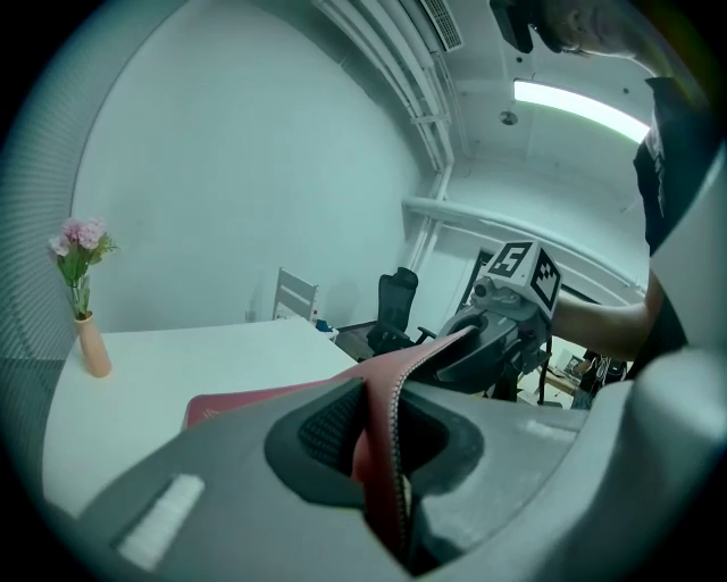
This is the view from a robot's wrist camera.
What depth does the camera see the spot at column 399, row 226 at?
234.6 cm
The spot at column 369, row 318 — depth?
266.8 cm
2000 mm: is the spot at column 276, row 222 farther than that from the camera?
no
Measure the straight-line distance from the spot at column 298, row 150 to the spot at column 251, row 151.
35.6 cm
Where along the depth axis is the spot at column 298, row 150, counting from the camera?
102.6 cm
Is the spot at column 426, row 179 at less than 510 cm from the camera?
yes
